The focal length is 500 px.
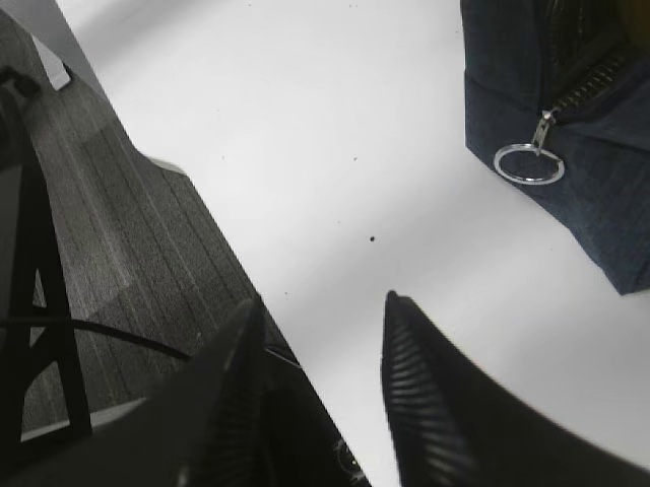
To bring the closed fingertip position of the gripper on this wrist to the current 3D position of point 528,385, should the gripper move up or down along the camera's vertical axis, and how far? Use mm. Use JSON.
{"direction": "down", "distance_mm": 59}

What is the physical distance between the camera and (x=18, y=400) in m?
0.384

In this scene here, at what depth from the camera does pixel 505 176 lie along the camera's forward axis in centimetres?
29.0

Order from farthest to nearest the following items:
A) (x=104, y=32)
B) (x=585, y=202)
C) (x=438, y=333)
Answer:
1. (x=104, y=32)
2. (x=585, y=202)
3. (x=438, y=333)

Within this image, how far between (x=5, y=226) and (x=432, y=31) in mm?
374

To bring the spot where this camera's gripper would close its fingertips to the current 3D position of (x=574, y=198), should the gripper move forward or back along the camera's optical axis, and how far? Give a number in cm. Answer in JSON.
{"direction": "forward", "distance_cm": 13.3}

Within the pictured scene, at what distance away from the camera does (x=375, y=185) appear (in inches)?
13.46

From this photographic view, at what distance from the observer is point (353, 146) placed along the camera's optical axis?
1.182ft

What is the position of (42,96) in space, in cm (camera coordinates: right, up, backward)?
(-96.9, 43.7, -170.9)

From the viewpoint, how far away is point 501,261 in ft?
0.970

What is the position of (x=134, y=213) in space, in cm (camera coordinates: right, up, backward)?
(-53.5, 3.2, -138.9)

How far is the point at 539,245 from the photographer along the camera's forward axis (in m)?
0.292

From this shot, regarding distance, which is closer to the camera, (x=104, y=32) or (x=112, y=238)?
(x=104, y=32)

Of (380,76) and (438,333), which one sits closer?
(438,333)

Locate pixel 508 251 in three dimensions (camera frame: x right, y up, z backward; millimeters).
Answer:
(107, -15, -297)

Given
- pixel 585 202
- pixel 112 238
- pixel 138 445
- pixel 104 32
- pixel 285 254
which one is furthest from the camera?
pixel 112 238

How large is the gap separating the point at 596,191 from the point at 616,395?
0.106 meters

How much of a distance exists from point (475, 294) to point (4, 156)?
398 mm

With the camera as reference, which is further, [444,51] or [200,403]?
[444,51]

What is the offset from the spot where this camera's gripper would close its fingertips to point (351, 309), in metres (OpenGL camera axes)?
(0.017, -0.028, -0.191)

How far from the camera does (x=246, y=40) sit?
436 mm

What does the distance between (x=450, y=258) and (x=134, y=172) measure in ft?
4.310

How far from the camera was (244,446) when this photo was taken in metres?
0.095

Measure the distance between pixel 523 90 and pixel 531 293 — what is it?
11.9 cm

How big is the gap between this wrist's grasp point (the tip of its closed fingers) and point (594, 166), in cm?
16.3

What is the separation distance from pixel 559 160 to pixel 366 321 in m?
0.141

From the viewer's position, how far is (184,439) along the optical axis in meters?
0.065
